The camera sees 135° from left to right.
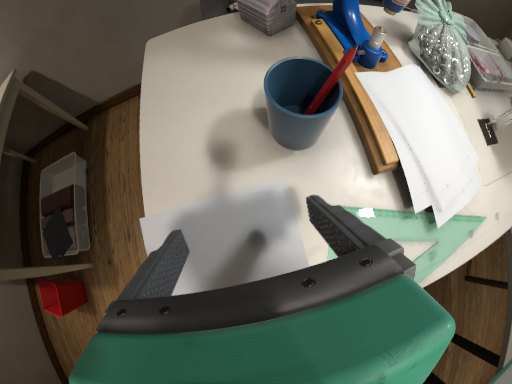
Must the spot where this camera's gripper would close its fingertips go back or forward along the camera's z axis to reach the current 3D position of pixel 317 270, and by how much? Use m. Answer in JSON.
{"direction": "back", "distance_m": 0.115}

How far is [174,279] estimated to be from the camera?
13.8 cm

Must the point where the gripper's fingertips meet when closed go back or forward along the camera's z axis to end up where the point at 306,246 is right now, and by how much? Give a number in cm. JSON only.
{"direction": "forward", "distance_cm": 5.8}

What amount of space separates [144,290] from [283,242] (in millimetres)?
172

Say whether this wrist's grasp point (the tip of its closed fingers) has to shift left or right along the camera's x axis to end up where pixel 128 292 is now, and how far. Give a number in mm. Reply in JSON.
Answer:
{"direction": "left", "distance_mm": 60}

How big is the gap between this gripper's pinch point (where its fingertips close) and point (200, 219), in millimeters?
93

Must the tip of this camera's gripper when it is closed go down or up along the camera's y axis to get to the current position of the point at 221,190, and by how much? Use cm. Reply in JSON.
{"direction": "up", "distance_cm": 3.1}

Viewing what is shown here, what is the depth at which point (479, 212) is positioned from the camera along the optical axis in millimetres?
221

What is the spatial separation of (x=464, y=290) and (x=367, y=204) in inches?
57.64

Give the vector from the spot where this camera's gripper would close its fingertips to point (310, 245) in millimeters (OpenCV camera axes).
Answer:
(72, 33, 58)

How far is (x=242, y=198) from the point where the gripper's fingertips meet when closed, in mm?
76

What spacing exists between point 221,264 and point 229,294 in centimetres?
18.8

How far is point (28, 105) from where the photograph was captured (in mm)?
776

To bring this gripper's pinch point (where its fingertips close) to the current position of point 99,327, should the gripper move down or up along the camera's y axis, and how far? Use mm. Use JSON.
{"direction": "down", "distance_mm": 21}

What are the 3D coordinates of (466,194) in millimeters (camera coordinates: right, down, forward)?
(314, 4, 214)

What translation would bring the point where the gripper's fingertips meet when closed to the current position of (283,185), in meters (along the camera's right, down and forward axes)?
(0.042, -0.037, 0.072)

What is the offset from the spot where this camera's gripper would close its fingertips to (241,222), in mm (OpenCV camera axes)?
(-8, 6, 68)

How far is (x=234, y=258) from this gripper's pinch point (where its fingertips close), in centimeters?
8.0

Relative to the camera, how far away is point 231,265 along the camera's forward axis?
0.800 ft

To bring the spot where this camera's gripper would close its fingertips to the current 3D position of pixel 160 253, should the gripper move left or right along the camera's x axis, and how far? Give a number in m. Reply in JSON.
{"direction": "left", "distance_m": 0.058}
